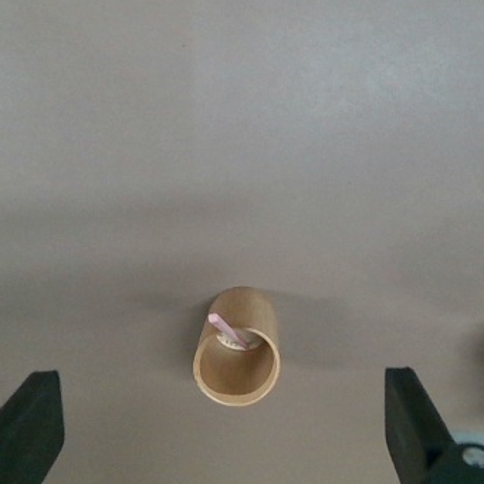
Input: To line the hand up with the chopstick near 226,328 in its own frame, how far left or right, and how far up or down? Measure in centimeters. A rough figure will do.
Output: left: 2 centimeters, down: 14 centimeters
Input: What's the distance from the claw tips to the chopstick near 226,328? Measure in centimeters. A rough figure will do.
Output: approx. 39 centimeters
